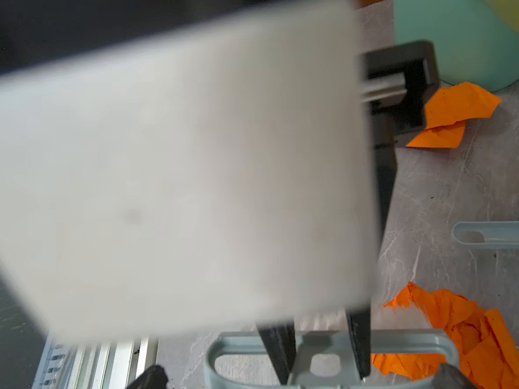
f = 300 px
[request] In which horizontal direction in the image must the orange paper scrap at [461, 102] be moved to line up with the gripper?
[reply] Left.
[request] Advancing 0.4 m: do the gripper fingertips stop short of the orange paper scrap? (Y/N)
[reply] N.
